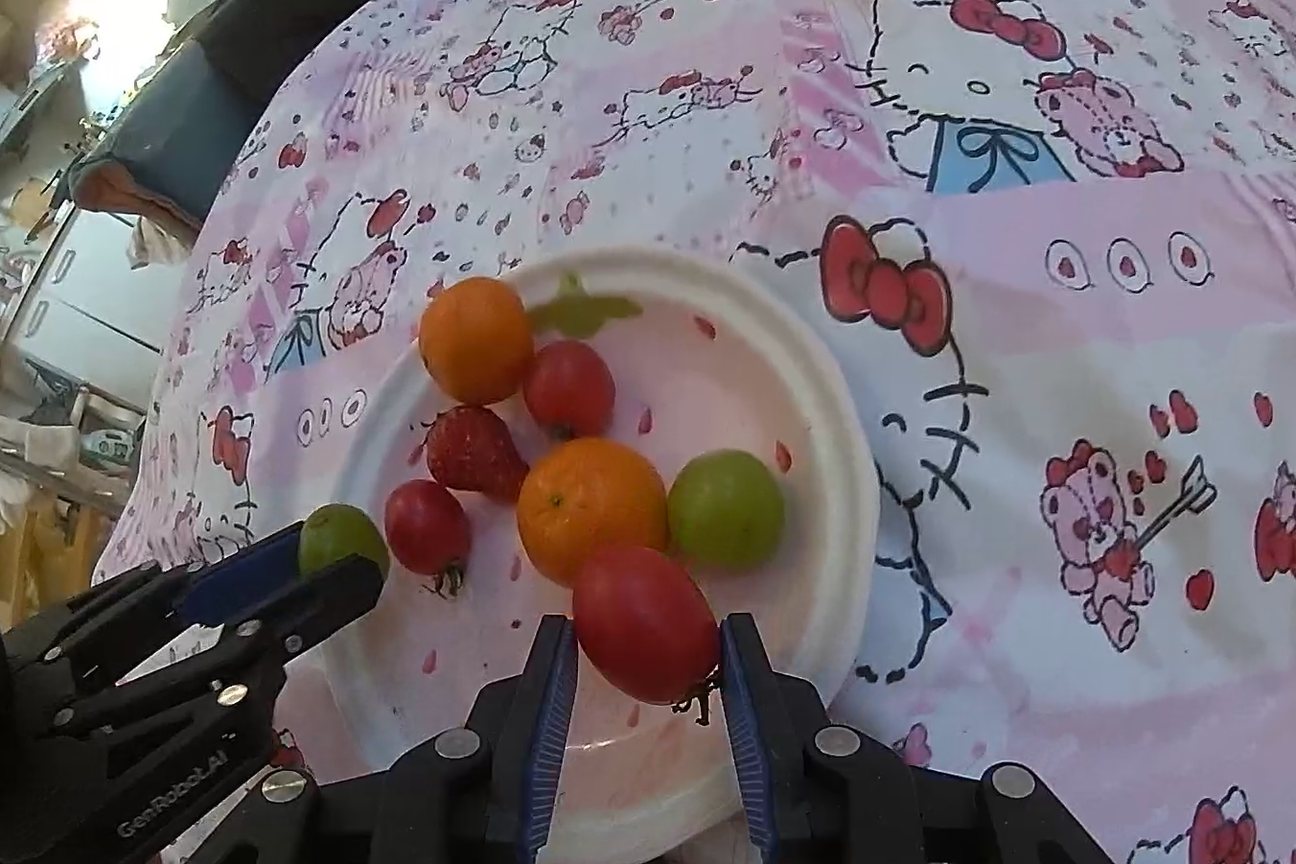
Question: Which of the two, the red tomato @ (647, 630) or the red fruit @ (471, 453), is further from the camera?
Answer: the red fruit

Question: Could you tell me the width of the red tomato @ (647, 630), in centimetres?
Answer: roughly 3.6 centimetres

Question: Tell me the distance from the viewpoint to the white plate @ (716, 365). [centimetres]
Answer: roughly 17.9 centimetres

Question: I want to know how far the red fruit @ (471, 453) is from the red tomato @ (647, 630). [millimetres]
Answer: roughly 104 millimetres

